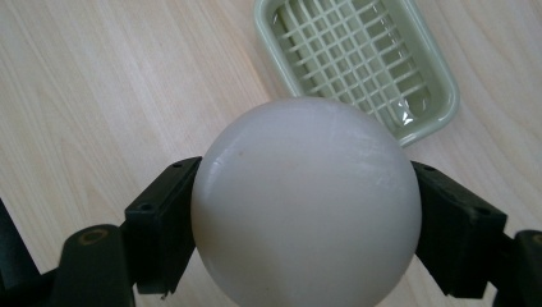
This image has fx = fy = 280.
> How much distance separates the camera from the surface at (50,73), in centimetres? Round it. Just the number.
21
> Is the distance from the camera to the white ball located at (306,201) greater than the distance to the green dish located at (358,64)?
no
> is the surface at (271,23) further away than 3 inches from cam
yes
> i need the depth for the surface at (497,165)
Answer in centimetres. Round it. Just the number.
19
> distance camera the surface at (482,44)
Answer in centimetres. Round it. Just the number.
18
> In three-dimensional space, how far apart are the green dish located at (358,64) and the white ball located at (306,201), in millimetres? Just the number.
132
